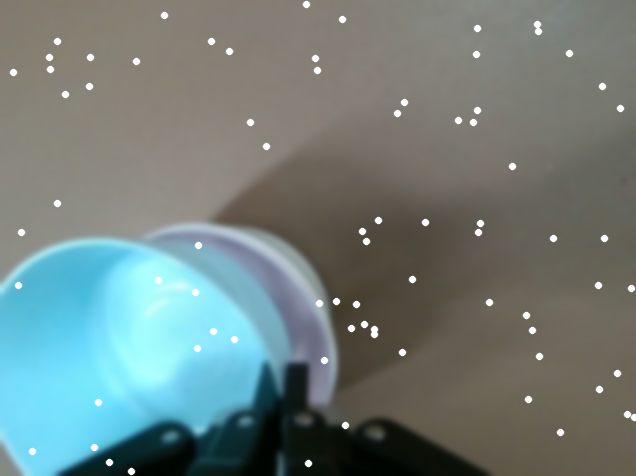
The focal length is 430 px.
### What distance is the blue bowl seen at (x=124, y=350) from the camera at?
196 mm

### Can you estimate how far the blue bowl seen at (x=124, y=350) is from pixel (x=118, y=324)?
13 mm

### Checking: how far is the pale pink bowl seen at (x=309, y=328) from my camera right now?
190 mm

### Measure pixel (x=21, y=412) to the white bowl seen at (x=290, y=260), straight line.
127 mm

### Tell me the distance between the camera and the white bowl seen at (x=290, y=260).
207 mm

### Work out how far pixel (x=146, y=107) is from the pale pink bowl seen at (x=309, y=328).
143 mm

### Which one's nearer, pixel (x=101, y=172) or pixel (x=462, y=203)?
pixel (x=462, y=203)

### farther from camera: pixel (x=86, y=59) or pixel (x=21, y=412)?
pixel (x=86, y=59)

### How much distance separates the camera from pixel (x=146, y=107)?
223 mm

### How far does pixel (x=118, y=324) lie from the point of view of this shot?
193 mm

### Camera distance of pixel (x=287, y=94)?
207 mm

